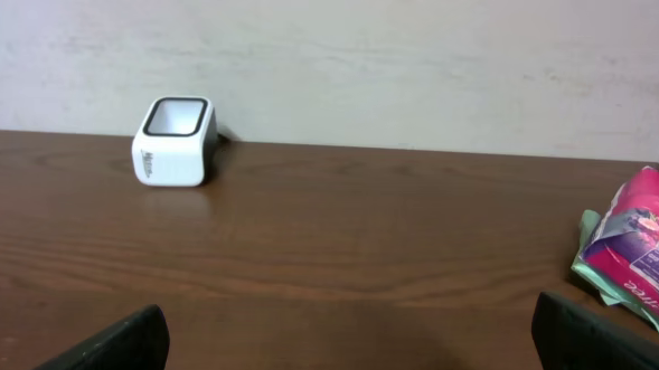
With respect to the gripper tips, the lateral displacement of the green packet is 240 mm right.
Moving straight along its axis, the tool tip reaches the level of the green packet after 183 mm.
